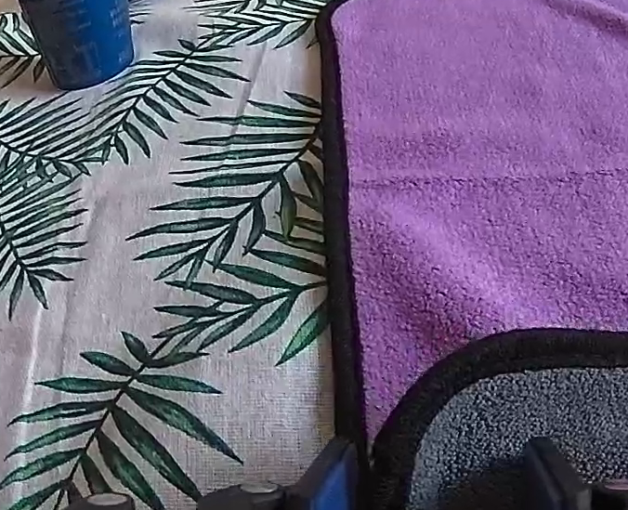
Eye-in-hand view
Operator: From the camera's point of view, which is nearer: point (376,415) or point (176,306)?
Robot: Point (376,415)
Operator: Looking at this photo, is point (124,49) or point (177,137) farther from where the picture was taken?
Robot: Point (124,49)
Operator: how far between point (376,415) and point (176,306)
Robot: 3.2 inches
Operator: Which of point (531,215) or point (81,182) is the shorter distance from the camera?
Robot: Point (531,215)
